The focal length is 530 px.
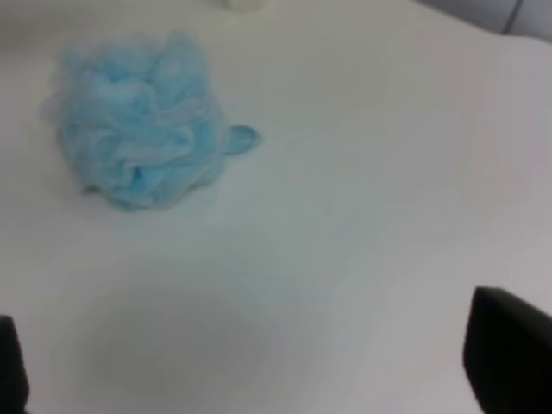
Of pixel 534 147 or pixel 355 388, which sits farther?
pixel 534 147

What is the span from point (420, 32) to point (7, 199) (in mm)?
419

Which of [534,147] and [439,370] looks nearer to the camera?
[439,370]

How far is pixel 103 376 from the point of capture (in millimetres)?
355

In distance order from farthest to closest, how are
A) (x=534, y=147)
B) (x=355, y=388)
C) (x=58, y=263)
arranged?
(x=534, y=147)
(x=58, y=263)
(x=355, y=388)

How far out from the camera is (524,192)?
0.438 meters

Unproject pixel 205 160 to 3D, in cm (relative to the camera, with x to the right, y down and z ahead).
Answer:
(-6.2, -4.7, 43.3)

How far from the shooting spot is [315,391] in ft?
1.146

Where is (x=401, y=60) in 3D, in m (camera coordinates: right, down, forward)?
(0.118, -0.154, 0.522)

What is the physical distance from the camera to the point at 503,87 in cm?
50.3

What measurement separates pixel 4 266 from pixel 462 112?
1.327 ft

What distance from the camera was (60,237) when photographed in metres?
0.413

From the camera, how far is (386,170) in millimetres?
450

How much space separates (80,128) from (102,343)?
0.155 m

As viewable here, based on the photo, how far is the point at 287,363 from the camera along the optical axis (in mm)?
359

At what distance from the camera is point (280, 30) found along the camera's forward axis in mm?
545

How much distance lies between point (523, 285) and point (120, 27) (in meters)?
0.447

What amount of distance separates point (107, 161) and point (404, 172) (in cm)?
24.0

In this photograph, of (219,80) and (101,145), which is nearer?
(101,145)

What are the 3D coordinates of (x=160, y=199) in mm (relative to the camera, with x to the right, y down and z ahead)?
(-97, -15, 428)

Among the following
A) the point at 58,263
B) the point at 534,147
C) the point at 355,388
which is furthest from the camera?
the point at 534,147

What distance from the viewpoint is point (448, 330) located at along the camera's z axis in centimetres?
37.4

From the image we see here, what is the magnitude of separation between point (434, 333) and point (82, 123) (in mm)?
291
